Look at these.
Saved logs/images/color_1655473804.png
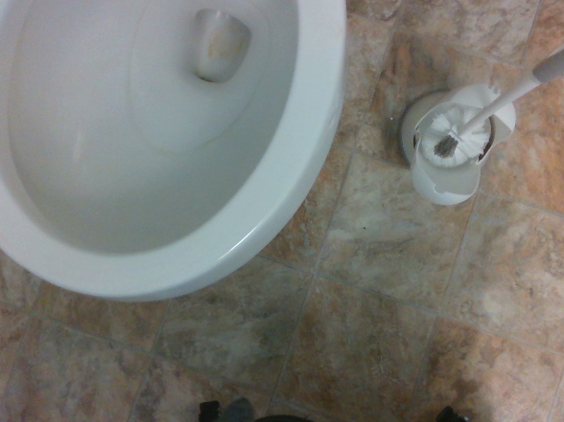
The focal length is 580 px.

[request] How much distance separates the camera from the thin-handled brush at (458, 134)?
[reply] About 74.1 centimetres.
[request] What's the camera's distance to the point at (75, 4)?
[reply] About 62.2 centimetres.
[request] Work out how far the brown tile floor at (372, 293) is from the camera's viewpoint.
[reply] About 87.2 centimetres.
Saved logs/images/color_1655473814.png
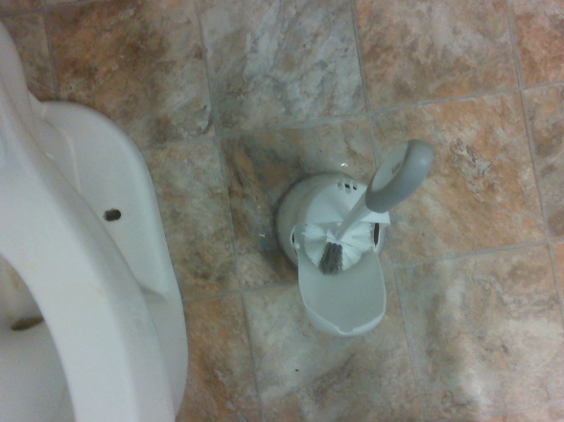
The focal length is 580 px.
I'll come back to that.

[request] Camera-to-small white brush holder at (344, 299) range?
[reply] About 60.7 centimetres.
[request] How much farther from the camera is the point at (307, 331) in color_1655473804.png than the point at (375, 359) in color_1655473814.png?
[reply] 14.3 centimetres.
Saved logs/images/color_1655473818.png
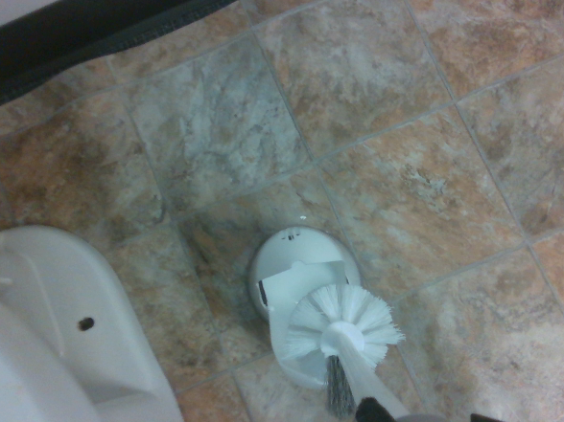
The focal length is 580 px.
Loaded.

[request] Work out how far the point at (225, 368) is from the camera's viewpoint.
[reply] About 71.0 centimetres.
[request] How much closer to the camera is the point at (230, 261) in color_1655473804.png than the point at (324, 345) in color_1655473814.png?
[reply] 21.3 centimetres.
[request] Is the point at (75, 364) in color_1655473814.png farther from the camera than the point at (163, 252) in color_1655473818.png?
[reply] No.
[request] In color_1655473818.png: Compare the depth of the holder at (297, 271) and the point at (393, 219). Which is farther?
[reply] The point at (393, 219).
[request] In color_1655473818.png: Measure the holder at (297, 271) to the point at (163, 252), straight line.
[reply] About 25.1 centimetres.
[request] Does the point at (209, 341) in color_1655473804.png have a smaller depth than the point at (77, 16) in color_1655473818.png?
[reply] No.
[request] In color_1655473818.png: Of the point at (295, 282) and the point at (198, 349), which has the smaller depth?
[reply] The point at (295, 282).
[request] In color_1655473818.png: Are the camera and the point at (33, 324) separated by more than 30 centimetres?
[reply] Yes.
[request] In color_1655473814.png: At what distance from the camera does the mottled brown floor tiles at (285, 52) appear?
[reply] About 74.6 centimetres.
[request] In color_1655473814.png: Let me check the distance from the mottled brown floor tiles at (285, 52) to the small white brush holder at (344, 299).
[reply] About 33.2 centimetres.
